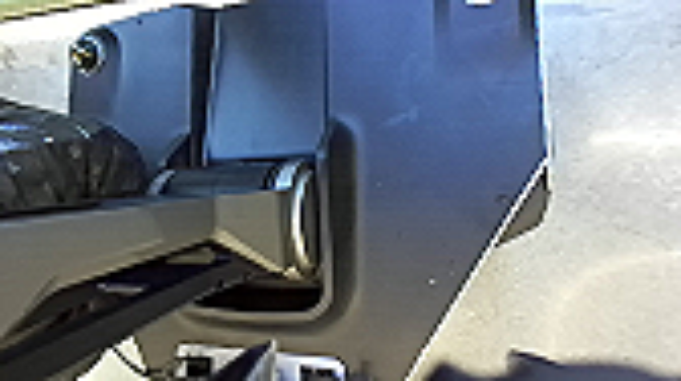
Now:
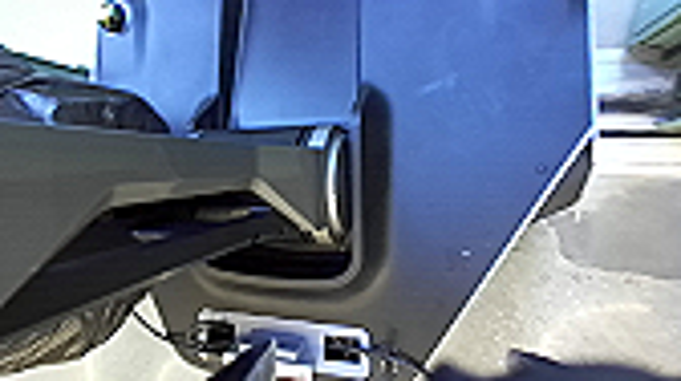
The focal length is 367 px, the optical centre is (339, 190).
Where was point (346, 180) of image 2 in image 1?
[314, 215]
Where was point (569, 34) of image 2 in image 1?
[522, 68]
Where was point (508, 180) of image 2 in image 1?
[471, 210]
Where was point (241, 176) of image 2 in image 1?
[200, 230]
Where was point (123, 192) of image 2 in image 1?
[68, 273]
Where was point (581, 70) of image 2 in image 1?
[535, 103]
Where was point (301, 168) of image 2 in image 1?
[264, 212]
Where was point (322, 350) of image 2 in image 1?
[298, 380]
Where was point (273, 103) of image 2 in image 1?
[245, 137]
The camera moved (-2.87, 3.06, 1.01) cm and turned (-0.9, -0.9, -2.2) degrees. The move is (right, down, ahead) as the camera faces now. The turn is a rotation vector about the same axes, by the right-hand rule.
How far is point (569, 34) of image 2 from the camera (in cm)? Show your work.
In image 1: (522, 68)
Lens distortion: small
With the camera's turn undone = (522, 68) rotated by (0.9, 0.9, 2.2) degrees = (535, 68)
Disparity in x = 535 − 569 = -34 px
Pixels from centre = 535 − 339 = 196 px
Depth = (focal length × move right − pixels from centre × move ahead) ÷ disparity = (367 × (-2.87) − 196 × 1.01) ÷ (-34) = (-1053.29 − 197.96) ÷ (-34) = -1251.25 ÷ (-34) = 36.8 cm
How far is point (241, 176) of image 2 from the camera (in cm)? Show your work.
In image 1: (200, 230)
Lens distortion: small
With the camera's turn undone = (200, 230) rotated by (0.9, 0.9, 2.2) degrees = (205, 219)
Disparity in y = 219 − 176 = 43 px
Pixels from centre = 219 − 190 = 29 px
Depth = (focal length × move down − pixels from centre × move ahead) ÷ disparity = (367 × 3.06 − 29 × 1.01) ÷ 43 = (1123.02 − 29.29) ÷ 43 = 1093.73 ÷ 43 = 25.4 cm
